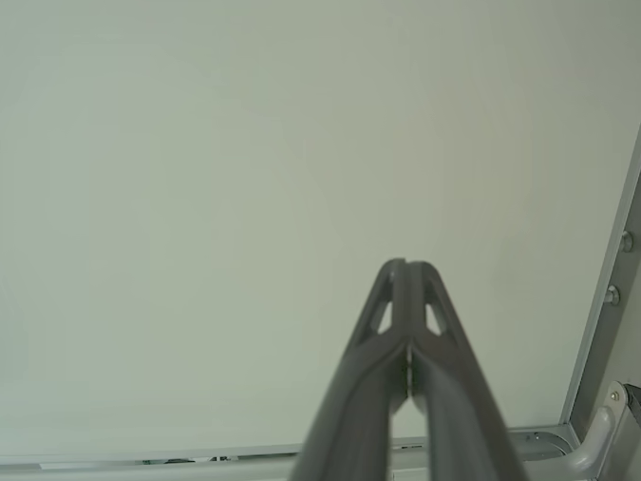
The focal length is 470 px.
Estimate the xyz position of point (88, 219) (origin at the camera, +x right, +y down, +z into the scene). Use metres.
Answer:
(-0.323, -0.030, 0.705)

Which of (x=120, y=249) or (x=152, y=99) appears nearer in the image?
(x=152, y=99)

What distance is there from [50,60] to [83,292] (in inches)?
13.21

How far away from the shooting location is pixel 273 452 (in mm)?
928

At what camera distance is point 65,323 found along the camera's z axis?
0.788m

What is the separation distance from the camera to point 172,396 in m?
0.863

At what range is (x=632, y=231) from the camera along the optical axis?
2.449 feet

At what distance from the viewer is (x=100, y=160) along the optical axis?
66.5 cm

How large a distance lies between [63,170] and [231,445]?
22.57 inches

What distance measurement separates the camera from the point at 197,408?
0.875 metres

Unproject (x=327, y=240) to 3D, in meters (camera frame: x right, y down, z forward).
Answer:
(0.012, 0.001, 0.715)

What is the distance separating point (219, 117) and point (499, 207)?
16.50 inches

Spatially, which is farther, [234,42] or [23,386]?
[23,386]

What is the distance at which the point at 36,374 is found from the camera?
2.744 feet

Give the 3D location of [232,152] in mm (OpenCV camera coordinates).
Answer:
(-118, -119, 656)

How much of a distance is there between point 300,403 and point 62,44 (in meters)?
0.660

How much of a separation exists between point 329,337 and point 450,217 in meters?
0.293

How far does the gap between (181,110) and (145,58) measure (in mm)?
73

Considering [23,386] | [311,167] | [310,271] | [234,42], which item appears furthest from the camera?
[23,386]

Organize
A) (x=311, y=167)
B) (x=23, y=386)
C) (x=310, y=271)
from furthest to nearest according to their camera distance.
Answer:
(x=23, y=386)
(x=310, y=271)
(x=311, y=167)

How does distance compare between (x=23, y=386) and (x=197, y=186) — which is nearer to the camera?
(x=197, y=186)

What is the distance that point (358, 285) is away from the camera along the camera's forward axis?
74.8 cm

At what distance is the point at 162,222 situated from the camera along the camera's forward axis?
70.6 centimetres
